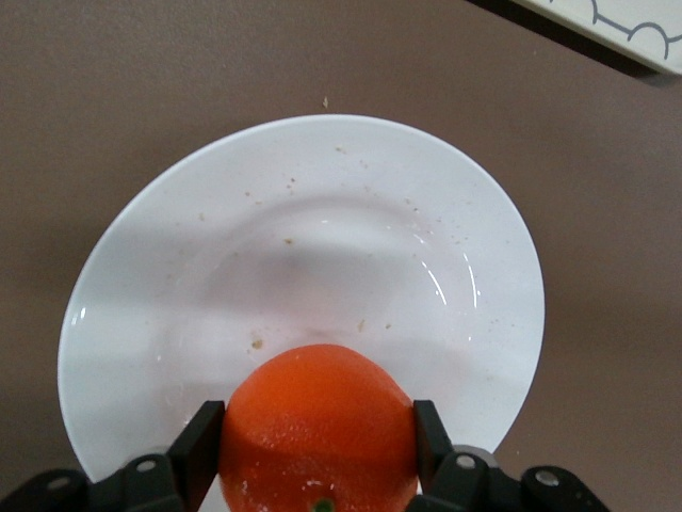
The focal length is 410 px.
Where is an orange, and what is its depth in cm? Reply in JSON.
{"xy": [321, 421], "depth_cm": 13.1}
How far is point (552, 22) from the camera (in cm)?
21.1
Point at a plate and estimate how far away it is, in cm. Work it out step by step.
Pixel: (321, 236)
Opposite edges: (67, 307), (540, 274)
Size in pixels = √((540 - 67)² + (307 - 274)²) = 474 px
Real size ≈ 20.7 cm
Distance from the camera = focal length · real size / size in pixels = 410 · 20.7 / 474 = 17.9 cm
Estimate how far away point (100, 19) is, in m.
0.158
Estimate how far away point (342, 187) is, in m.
0.184
